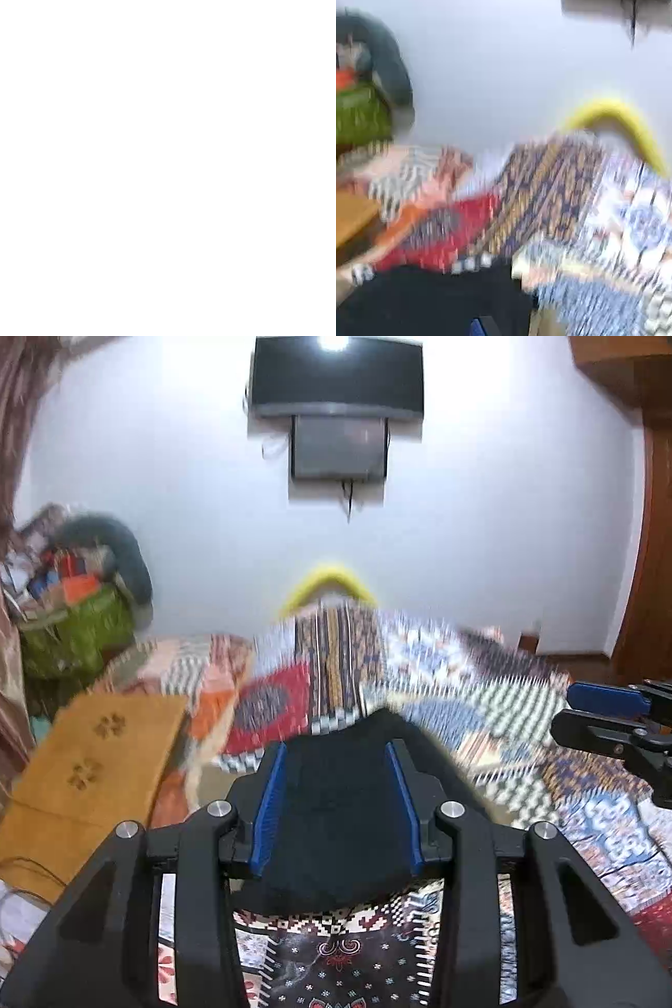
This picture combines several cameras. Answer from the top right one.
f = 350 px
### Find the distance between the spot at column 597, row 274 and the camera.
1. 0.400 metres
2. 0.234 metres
1.

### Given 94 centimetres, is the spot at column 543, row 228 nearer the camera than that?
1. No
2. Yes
2.

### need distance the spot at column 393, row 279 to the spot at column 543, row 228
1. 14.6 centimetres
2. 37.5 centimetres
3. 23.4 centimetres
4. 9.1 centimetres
3.

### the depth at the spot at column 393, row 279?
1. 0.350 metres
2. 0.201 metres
1.

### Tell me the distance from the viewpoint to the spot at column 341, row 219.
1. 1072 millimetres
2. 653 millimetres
2.

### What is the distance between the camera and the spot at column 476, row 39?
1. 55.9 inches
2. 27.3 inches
1.

